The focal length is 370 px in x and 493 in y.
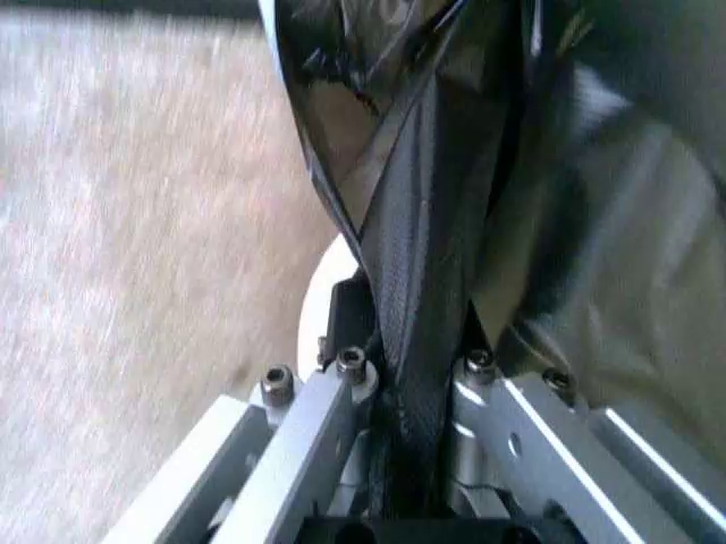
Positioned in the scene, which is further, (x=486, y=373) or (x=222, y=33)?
(x=222, y=33)

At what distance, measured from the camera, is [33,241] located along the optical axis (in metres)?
0.36

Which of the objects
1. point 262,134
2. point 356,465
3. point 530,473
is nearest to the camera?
point 530,473

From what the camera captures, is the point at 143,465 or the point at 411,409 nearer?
the point at 411,409

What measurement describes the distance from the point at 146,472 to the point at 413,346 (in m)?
0.35

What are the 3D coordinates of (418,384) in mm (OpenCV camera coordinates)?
(14, 21, 94)

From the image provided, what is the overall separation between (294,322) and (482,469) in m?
0.32

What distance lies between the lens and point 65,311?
1.149 feet

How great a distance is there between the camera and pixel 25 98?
1.245ft

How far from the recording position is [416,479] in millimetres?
92

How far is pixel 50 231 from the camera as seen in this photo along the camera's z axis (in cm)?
36.1

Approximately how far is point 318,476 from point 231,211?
0.37m

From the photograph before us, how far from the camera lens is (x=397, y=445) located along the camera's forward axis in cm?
9.3

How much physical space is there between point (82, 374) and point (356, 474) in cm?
36.3

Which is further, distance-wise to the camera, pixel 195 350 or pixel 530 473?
pixel 195 350

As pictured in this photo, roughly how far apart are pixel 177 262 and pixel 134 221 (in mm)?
55

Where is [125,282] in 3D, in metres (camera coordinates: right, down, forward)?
(-0.238, 0.006, 0.366)

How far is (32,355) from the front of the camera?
0.34 metres

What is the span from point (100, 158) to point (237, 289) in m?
0.18

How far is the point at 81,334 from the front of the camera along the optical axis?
34.9 centimetres

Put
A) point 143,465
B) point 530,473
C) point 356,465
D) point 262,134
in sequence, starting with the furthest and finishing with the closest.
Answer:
point 262,134 → point 143,465 → point 356,465 → point 530,473

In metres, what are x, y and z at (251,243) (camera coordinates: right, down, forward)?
(-0.120, -0.026, 0.399)

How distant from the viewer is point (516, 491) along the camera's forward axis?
0.08 metres
